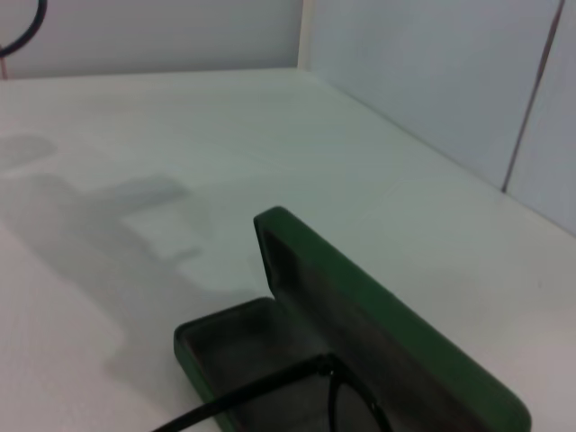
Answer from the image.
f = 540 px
does point <470, 383> sit further than 10 cm away from the lens
yep

Which has more distance from the camera: point <82, 105> or point <528, 301>?
point <82, 105>

How far does the camera sit from point <328, 306>, in cm?
25.6 cm

Range to point <5, 65>, in cm?
59.6 cm

